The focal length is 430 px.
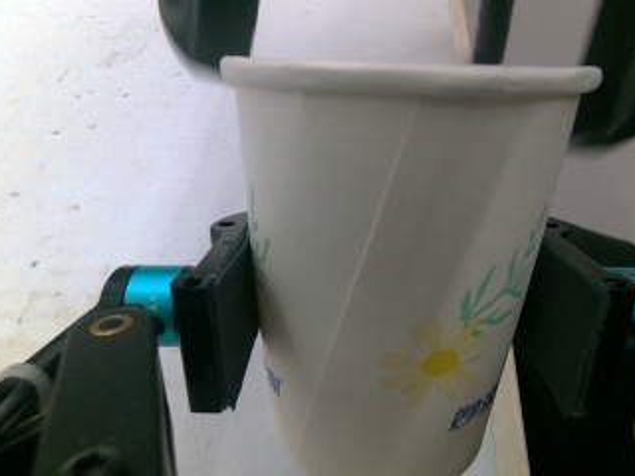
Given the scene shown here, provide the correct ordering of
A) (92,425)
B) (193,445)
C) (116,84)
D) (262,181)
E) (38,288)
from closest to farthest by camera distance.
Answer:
(92,425) → (262,181) → (193,445) → (38,288) → (116,84)

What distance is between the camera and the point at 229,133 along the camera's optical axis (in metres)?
0.24

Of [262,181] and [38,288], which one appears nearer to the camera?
[262,181]

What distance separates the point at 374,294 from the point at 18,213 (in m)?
0.21

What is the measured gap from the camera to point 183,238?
0.671 feet

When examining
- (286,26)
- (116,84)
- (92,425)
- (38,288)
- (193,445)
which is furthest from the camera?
(286,26)

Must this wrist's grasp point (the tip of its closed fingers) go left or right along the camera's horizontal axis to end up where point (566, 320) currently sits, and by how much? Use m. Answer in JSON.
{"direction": "right", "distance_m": 0.030}

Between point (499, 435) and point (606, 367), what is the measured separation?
0.10 m

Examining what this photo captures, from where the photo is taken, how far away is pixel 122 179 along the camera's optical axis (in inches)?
8.83

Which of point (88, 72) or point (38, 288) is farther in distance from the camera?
point (88, 72)

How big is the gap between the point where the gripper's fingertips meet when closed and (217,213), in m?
0.12

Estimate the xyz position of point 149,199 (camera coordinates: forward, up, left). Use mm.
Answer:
(217, 19, 82)

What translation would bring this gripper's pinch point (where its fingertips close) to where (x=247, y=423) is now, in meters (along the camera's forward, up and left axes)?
(0.049, -0.062, 0.043)

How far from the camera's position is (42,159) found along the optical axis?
233 millimetres

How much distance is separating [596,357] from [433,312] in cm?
3.1

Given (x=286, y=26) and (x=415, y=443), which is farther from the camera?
(x=286, y=26)

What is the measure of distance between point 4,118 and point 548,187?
0.29 m

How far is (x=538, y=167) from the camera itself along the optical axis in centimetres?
6.3

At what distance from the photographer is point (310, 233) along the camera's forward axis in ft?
0.23

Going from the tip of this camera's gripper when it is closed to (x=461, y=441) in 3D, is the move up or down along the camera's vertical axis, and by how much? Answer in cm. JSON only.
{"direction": "down", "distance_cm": 3.6}

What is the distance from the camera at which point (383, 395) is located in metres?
0.08

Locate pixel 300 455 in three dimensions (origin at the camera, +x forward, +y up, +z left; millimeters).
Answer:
(95, -48, 4)

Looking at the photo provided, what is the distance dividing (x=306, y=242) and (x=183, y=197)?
0.16 meters

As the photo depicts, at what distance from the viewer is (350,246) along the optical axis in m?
0.07

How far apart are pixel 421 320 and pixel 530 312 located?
33 mm

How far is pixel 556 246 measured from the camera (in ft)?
0.27

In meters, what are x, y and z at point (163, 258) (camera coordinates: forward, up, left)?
(0.199, -0.009, 0.069)
